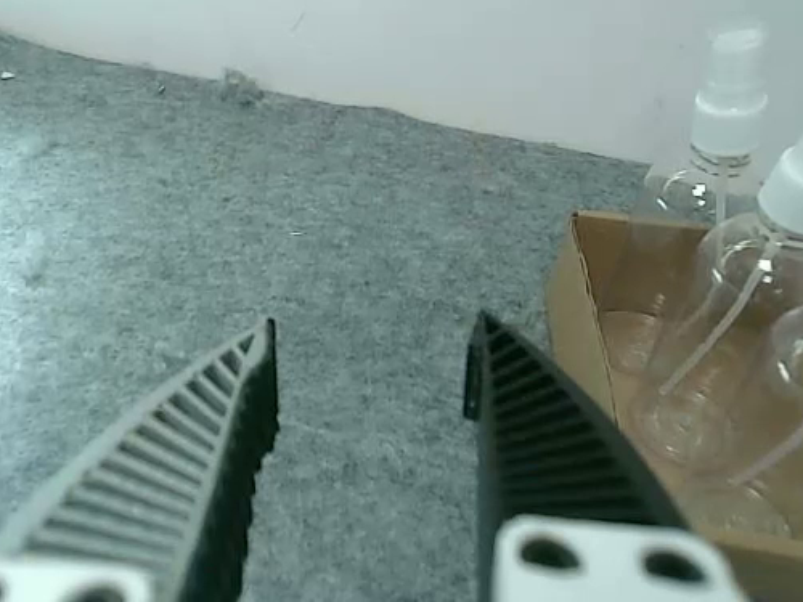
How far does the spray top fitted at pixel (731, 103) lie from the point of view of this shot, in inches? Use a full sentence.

The distance from the camera to the spray top fitted at pixel (731, 103) is 9.4 in.

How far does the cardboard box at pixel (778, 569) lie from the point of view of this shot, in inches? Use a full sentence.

The distance from the camera to the cardboard box at pixel (778, 569) is 7.6 in.

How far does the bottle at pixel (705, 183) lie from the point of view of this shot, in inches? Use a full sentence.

The distance from the camera to the bottle at pixel (705, 183) is 10.1 in.

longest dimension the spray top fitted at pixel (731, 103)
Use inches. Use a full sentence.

A ruler laid along the spray top fitted at pixel (731, 103) would read about 1.6 in.

